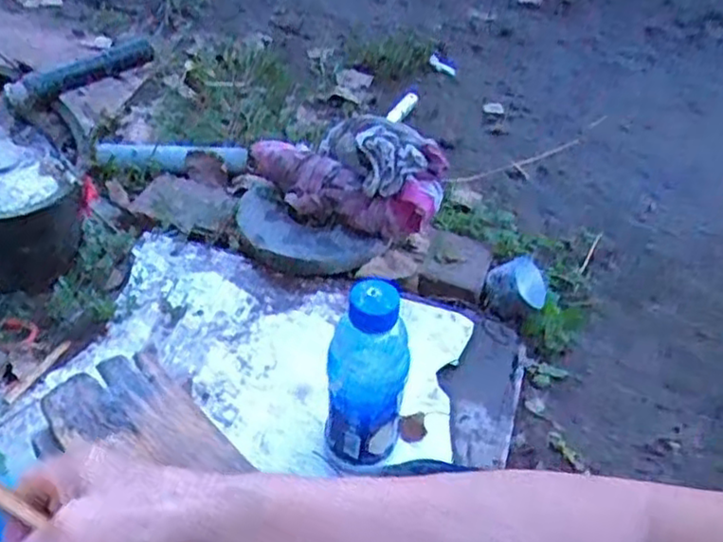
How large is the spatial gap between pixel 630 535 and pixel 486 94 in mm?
1175

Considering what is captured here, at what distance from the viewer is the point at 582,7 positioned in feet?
5.467

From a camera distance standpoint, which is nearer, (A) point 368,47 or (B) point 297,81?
(B) point 297,81

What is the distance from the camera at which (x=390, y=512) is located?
30.5 centimetres

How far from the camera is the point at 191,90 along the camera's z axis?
121.8 centimetres

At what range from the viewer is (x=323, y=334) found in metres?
0.811

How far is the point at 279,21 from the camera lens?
1.558 meters

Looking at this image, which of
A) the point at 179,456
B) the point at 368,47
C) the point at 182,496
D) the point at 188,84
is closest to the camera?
the point at 182,496

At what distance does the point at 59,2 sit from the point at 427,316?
1.197 meters

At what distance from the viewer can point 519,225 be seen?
1.025m

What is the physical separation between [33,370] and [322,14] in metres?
1.119

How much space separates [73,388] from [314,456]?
23.4 centimetres

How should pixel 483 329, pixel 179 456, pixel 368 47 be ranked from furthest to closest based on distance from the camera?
pixel 368 47 > pixel 483 329 > pixel 179 456

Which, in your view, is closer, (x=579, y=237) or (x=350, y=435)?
(x=350, y=435)

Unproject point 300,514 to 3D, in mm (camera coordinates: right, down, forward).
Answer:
(-26, 106, 306)

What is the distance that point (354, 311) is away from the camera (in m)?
0.557

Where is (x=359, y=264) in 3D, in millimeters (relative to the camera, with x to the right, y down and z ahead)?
(-3, -8, 885)

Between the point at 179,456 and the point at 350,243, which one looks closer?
the point at 179,456

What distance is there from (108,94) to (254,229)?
0.550 m

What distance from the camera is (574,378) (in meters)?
0.884

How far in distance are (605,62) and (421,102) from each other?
1.500 ft

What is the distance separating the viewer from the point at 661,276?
3.396 ft

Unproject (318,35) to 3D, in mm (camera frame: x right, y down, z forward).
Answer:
(-90, -496, 1487)
